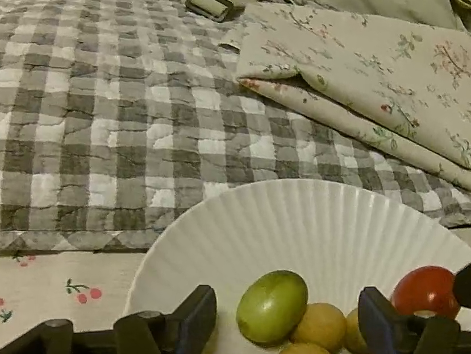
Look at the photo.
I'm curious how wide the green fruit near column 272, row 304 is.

0.036 m

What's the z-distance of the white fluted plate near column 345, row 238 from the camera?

0.237 m

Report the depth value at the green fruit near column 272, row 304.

0.176 m

